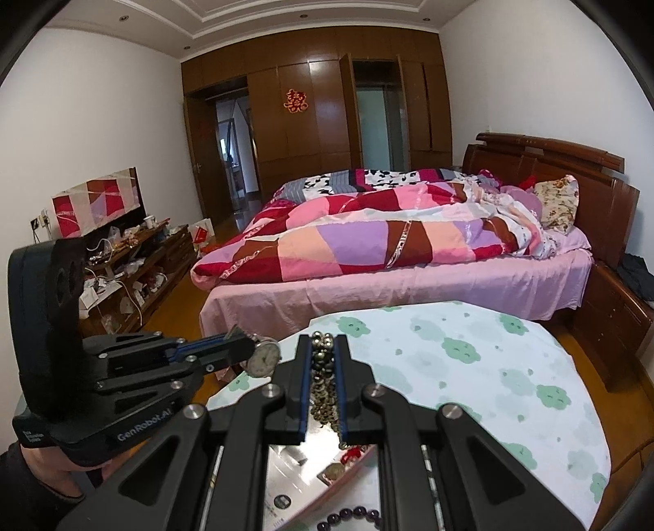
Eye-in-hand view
The depth of the watch at 263,359 is 0.18 m.
The depth of the spot at 140,238 is 1.45 m.
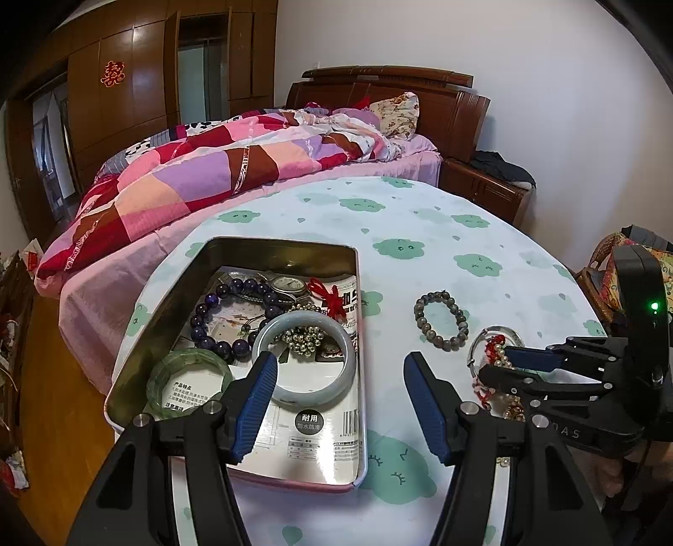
The depth of the tin at 295,248 is 0.24 m.
The depth of the spot at 433,193 is 0.44 m.
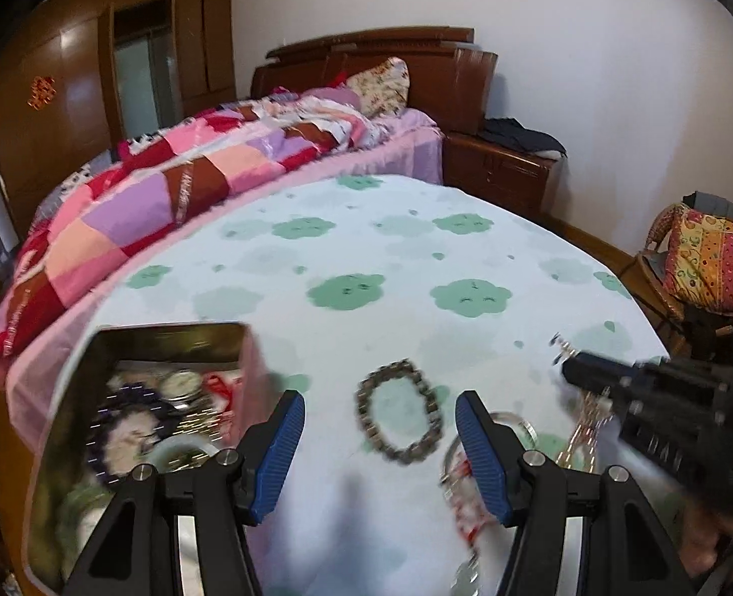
The depth of the metal tin at 175,334 is 0.18 m.
The depth of the spot at 202,280 is 0.28 m.
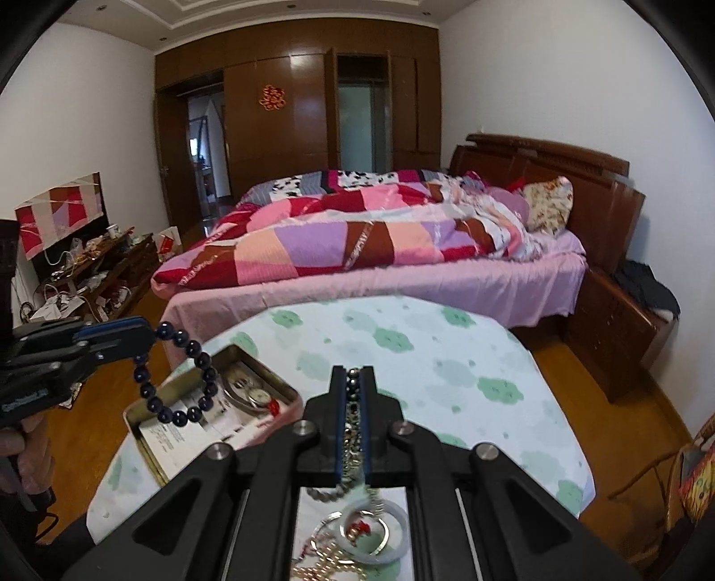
The depth of the spot at 368,220 is 1.04 m.
The depth of the open tin box at 264,369 is 0.33 m.
